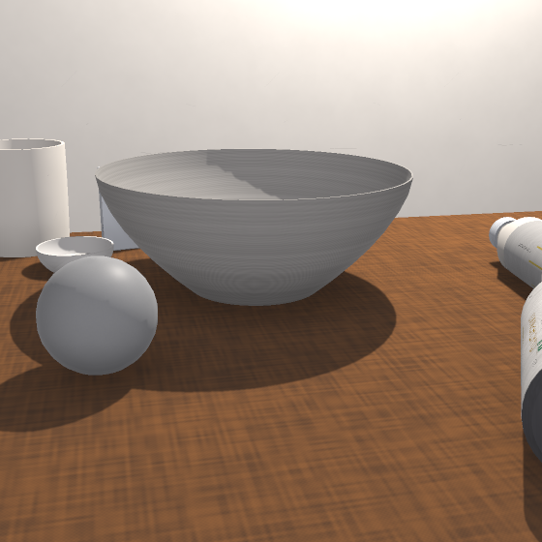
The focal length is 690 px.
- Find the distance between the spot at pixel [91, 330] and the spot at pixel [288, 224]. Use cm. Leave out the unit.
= 13.7
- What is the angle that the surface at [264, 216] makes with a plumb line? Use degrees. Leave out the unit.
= 13
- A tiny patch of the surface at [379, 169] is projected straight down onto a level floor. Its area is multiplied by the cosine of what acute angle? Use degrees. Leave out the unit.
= 78
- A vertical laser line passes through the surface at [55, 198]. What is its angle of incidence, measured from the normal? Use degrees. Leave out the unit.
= 88
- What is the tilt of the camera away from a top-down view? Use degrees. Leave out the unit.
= 73
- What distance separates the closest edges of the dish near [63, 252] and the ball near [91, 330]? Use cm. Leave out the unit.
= 14.8
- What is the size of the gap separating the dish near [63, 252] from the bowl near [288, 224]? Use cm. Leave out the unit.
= 4.1
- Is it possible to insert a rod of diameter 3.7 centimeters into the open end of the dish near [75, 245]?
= Yep.
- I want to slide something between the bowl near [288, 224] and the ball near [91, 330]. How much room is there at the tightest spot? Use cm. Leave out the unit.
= 4.5
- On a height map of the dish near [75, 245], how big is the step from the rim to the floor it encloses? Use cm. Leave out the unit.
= 1.4
